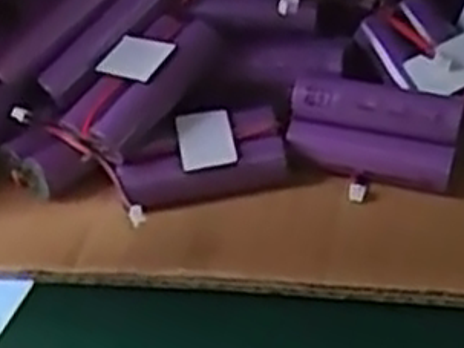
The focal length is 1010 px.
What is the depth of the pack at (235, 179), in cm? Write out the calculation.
Edge pixels: (116, 178), (283, 140)
Actual span ≈ 6.7 cm
Apparent span = √((283 − 116)² + (178 − 140)²) = 171 px
Distance from the camera = focal length × actual span / apparent span = 1010 × 6.7 / 171 = 39.6 cm
